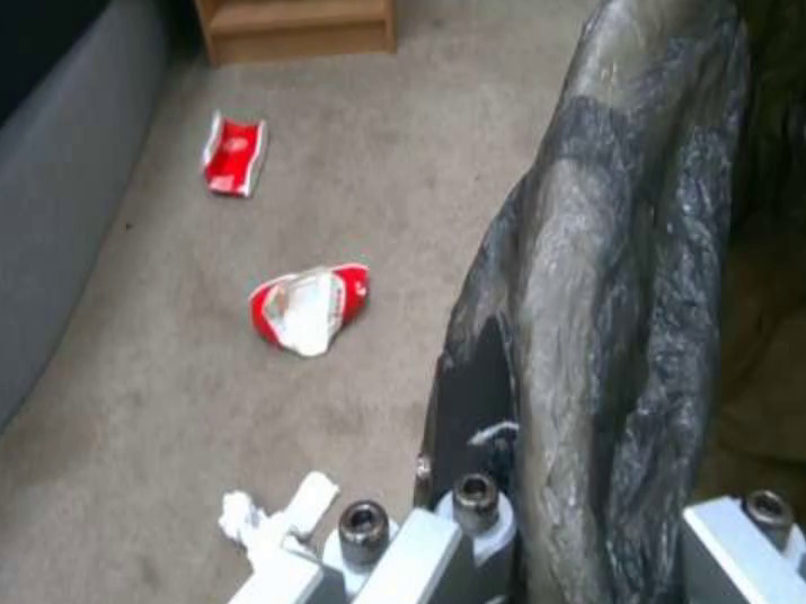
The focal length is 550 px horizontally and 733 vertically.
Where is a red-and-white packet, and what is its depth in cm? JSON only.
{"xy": [299, 308], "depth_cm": 71.3}
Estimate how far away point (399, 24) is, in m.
1.251
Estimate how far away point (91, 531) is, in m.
0.588
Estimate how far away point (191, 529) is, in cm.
58.5
